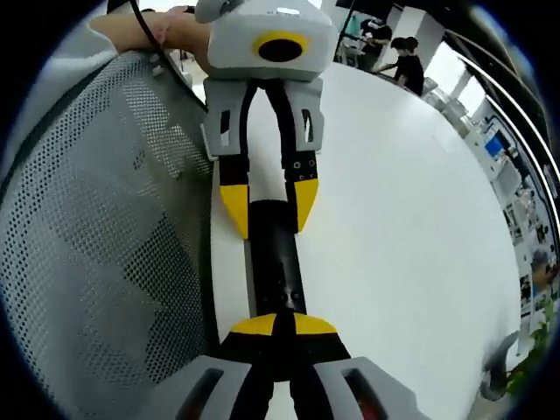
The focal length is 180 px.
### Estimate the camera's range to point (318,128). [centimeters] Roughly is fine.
~13 cm

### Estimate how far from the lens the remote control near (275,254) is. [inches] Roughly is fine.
~6 in

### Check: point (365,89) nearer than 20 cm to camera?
nope

